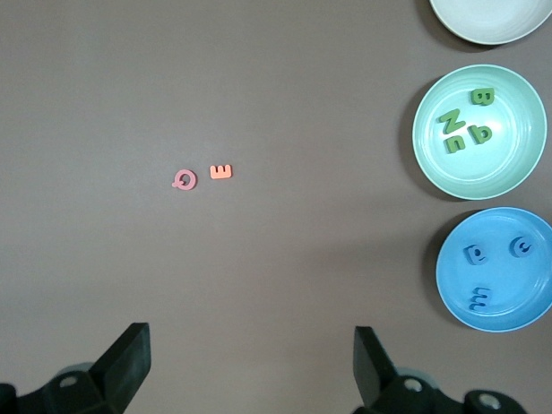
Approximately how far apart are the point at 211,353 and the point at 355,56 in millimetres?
532

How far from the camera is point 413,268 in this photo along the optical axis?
1.840 ft

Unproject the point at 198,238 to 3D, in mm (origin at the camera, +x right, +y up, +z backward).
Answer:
(-126, -52, -562)

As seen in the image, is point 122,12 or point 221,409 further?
point 221,409

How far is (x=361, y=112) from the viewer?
21.28 inches

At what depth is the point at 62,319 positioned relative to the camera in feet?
1.90

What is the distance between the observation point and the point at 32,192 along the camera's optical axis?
1.835ft

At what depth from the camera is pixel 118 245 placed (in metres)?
0.56

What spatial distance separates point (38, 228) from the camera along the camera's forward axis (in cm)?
56.4

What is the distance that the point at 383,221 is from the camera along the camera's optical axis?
1.821 feet

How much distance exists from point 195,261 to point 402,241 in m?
0.34

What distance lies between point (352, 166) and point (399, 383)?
466 mm

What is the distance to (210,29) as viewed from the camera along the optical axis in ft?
1.75

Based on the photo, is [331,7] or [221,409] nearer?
[331,7]

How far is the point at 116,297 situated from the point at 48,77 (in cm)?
36.8

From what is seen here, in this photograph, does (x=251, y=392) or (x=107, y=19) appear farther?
(x=251, y=392)

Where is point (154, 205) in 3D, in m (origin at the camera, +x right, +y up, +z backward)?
(-0.196, 0.002, -0.558)

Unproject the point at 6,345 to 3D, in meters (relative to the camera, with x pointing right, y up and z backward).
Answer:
(-0.460, -0.237, -0.583)

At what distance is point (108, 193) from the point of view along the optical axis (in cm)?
55.8

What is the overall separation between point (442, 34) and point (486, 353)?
0.52 m

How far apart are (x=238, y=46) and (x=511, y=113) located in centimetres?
43.0
